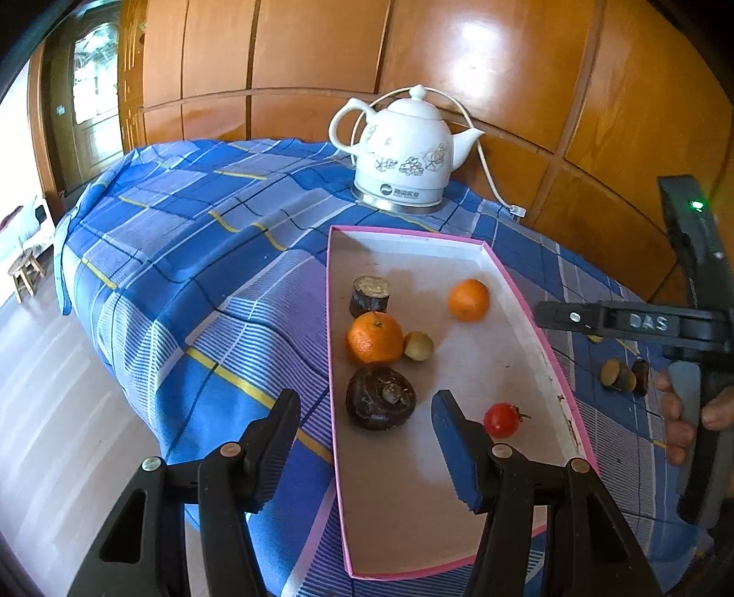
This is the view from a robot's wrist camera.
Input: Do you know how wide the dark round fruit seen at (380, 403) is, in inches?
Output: 2
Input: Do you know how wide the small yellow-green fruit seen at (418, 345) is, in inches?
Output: 1
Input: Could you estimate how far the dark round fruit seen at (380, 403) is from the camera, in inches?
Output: 6
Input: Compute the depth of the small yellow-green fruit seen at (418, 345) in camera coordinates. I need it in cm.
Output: 20
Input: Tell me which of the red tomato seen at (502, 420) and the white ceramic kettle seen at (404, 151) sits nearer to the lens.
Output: red tomato
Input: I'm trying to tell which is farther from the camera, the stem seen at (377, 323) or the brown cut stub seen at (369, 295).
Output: brown cut stub
